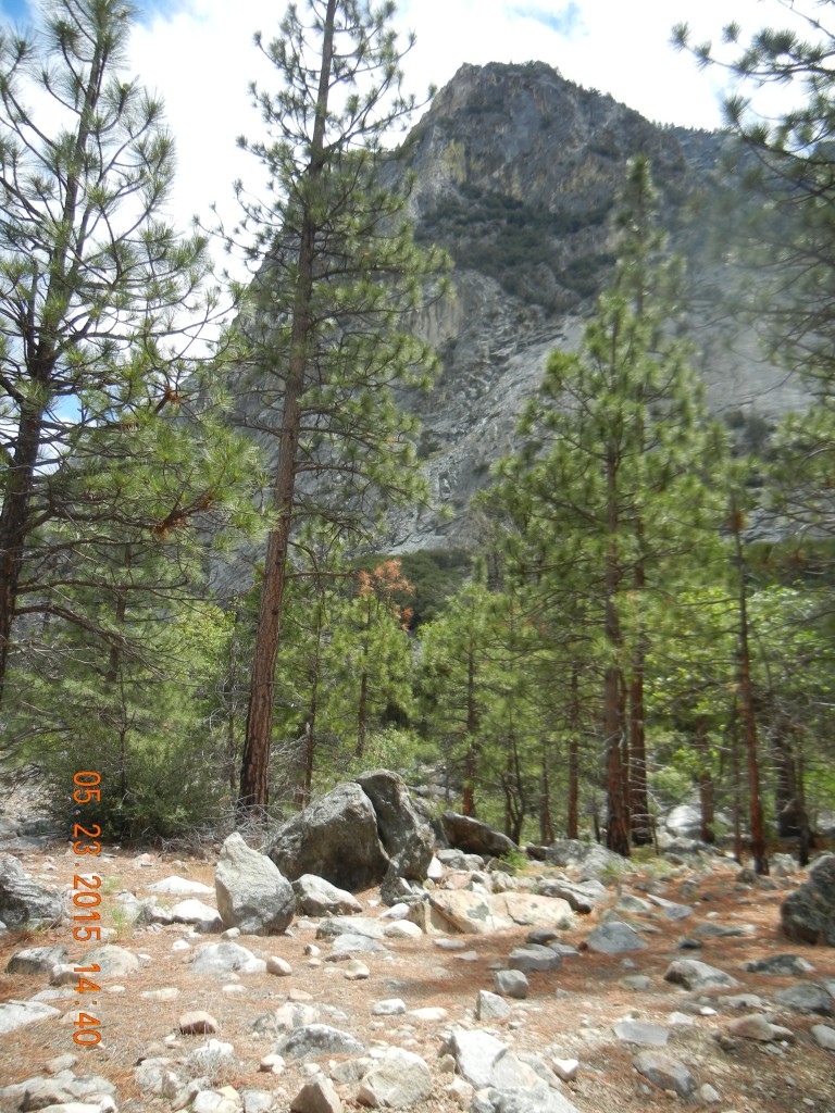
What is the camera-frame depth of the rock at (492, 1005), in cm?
548.2
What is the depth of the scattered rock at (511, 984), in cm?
595.4
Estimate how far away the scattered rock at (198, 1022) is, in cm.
499.9
